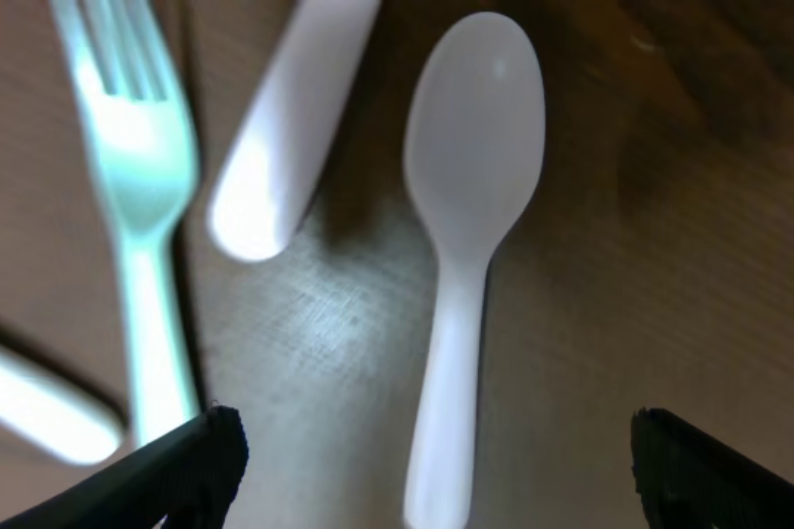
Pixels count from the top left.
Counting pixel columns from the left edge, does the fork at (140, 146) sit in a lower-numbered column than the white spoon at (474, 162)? yes
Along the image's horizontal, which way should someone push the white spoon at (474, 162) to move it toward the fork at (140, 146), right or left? left
